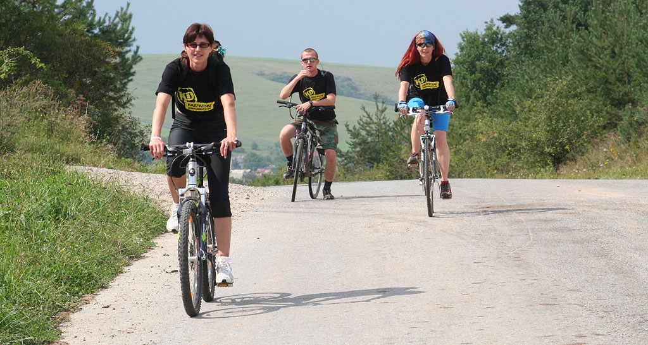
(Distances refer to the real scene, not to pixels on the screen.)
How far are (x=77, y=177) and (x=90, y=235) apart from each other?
8.58ft

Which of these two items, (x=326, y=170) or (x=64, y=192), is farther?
(x=326, y=170)

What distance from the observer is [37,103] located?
54.2 feet

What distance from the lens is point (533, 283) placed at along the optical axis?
5855 millimetres

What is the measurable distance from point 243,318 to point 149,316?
655mm

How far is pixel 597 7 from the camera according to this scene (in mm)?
39062

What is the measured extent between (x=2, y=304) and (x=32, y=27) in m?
27.9

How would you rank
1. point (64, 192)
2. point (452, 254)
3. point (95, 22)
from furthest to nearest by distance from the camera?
point (95, 22) → point (64, 192) → point (452, 254)

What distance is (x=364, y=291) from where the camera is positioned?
5.85m

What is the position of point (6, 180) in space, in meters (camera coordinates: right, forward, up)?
(-4.15, 10.36, -0.10)

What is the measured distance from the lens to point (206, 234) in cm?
550

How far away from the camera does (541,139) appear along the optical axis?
126ft

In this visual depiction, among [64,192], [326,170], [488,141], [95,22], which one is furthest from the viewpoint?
[488,141]

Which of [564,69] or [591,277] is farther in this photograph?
[564,69]

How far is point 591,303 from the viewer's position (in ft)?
17.0

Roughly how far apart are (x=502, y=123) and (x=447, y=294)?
159 feet

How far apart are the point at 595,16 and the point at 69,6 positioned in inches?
971

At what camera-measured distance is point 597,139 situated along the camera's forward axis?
36.2 metres

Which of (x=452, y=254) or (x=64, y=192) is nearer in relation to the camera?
(x=452, y=254)

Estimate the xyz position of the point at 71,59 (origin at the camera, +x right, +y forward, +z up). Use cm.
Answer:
(-1056, 3306, 472)

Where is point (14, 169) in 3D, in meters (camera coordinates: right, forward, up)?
(-4.38, 11.21, 0.05)

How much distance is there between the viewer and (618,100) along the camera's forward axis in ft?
119

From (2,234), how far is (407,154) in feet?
216
